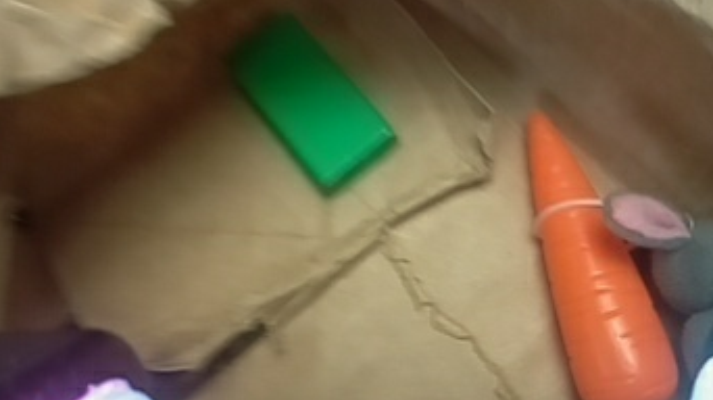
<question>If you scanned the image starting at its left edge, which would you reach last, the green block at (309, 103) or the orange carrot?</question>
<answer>The orange carrot.</answer>
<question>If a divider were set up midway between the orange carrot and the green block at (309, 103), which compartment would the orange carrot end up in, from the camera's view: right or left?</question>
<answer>Right.</answer>
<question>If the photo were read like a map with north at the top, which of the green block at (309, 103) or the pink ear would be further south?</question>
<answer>The pink ear.</answer>
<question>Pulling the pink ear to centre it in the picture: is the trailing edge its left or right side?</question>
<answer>Right.</answer>
